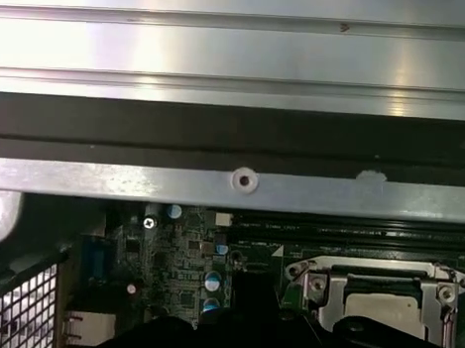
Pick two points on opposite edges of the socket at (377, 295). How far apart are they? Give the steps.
True size: about 8.8 cm
Endpoints: (294, 282), (457, 308)
Size in pixels = sqrt((457 - 294)^2 + (308 - 282)^2) = 165 px
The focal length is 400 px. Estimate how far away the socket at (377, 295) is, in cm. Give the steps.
Distance = focal length * true size / size in pixels = 400 * 8.8 / 165 = 21.3 cm
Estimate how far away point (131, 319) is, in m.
0.22
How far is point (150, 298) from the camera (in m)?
0.22
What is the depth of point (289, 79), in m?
0.25
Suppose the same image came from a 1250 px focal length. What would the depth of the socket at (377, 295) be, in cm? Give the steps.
Distance = focal length * true size / size in pixels = 1250 * 8.8 / 165 = 66.7 cm
